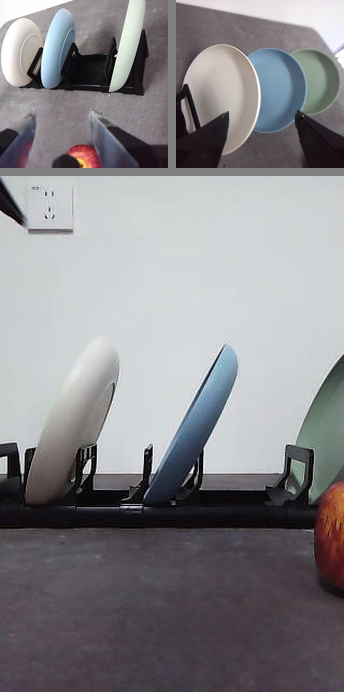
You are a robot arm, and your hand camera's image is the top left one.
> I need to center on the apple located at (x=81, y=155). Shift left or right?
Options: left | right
right
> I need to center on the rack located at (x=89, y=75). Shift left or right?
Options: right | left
right
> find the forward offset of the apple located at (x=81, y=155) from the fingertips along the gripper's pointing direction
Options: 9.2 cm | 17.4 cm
9.2 cm
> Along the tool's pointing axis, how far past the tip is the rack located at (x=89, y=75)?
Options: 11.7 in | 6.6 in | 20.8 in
11.7 in
